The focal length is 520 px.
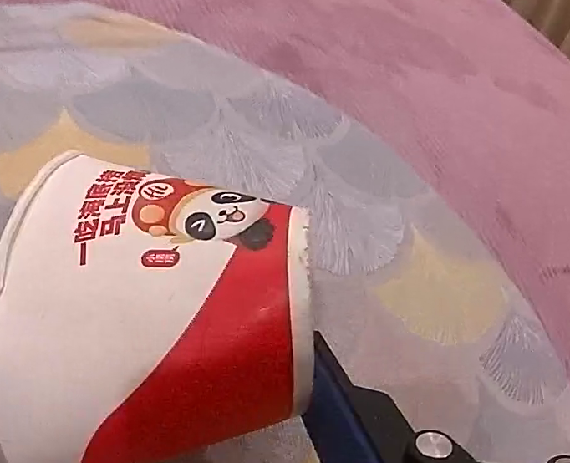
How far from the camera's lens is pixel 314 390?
0.10 m

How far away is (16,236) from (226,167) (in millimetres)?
95

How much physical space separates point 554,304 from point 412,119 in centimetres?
29.6

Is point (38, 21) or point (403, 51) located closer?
point (38, 21)

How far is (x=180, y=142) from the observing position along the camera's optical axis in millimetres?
194

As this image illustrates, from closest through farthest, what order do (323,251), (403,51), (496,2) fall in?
1. (323,251)
2. (403,51)
3. (496,2)

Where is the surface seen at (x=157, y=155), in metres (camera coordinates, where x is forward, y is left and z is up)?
(0.187, 0.047, 0.029)

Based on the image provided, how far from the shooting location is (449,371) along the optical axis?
0.17m

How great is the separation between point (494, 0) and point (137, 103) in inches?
58.69

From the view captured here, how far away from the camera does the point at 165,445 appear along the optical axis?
9.5 cm

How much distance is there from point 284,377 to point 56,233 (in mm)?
62

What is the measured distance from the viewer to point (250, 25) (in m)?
0.72

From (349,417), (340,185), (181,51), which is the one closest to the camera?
(349,417)

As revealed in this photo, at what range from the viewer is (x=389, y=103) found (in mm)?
671

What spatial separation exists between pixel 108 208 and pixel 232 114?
0.11 metres

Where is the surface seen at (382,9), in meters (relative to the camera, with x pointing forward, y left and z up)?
(0.936, -0.211, 0.421)

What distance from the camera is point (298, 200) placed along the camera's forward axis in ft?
0.63

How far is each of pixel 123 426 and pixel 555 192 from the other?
2.362 ft

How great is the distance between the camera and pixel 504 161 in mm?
670

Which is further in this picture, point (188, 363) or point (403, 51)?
point (403, 51)

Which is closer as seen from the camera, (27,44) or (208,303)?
(208,303)

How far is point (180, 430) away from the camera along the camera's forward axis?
3.72 inches

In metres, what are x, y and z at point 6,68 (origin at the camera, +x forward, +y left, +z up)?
(0.196, 0.120, 0.074)
